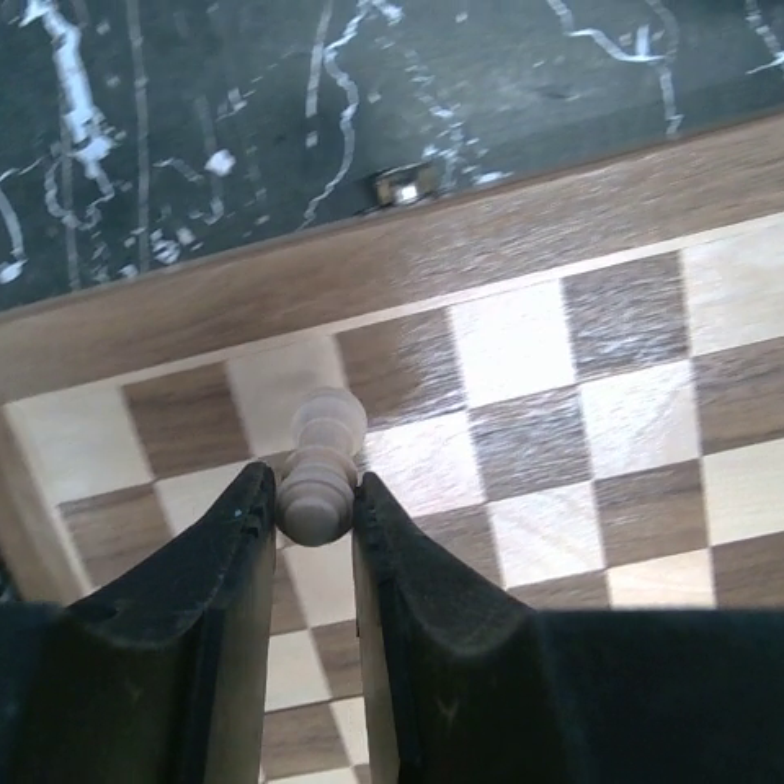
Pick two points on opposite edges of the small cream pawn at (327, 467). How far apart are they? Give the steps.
True size: about 1.4 cm
Edge pixels: (288, 461), (356, 472)
Apparent size = sqrt((356 - 288)^2 + (472 - 461)^2) = 69 px
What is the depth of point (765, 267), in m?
0.180
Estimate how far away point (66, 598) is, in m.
0.219
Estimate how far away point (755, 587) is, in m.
0.211
